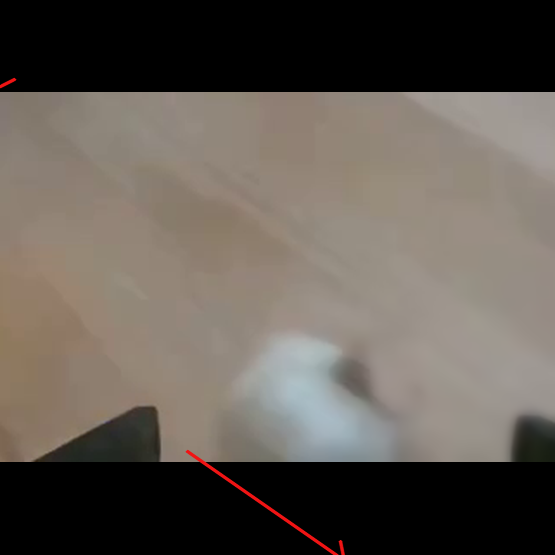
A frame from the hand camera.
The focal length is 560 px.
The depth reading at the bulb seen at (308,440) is 5.5 inches.
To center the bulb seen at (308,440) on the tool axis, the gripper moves 0.3 inches to the left and 0.7 inches down.
